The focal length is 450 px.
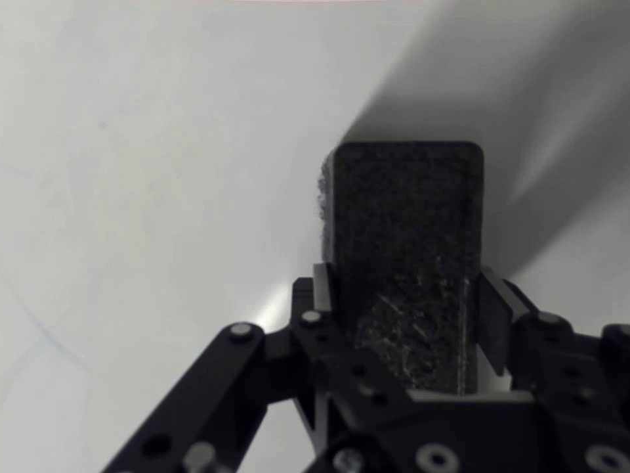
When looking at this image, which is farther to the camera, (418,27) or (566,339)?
(418,27)

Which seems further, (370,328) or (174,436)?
(370,328)

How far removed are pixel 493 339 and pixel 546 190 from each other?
6.9 centimetres

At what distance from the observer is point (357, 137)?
0.592ft

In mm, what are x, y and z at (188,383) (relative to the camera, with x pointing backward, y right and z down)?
(-98, -28, 32)

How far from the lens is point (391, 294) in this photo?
155mm

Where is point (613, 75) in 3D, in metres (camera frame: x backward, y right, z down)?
(-0.170, 0.113, -0.061)

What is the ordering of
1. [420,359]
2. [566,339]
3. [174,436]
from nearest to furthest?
[174,436] → [566,339] → [420,359]

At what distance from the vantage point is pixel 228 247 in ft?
0.618

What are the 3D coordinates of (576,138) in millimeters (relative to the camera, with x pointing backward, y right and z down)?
(-174, 101, -38)

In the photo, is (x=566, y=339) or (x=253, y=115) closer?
(x=566, y=339)

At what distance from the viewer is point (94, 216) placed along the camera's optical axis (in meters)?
0.190

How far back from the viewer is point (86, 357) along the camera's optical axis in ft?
0.641

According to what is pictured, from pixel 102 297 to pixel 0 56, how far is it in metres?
0.108

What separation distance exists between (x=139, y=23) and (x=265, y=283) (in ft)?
0.384

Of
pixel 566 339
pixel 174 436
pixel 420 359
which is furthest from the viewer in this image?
pixel 420 359

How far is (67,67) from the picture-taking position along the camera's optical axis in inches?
7.24

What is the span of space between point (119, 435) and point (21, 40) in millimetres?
172

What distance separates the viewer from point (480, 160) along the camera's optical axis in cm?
15.6

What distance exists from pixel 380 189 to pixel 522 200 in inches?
2.49

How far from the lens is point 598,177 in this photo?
0.575ft

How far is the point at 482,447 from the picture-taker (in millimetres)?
82

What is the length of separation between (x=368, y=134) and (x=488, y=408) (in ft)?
0.384
